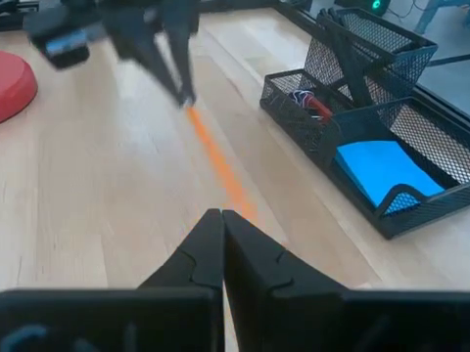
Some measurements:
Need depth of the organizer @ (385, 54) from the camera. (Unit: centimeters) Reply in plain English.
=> Seen from the camera, the organizer @ (385, 54) lies at a depth of 27.9 centimeters.
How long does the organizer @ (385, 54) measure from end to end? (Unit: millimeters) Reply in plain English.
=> At full length, the organizer @ (385, 54) measures close to 108 millimeters.
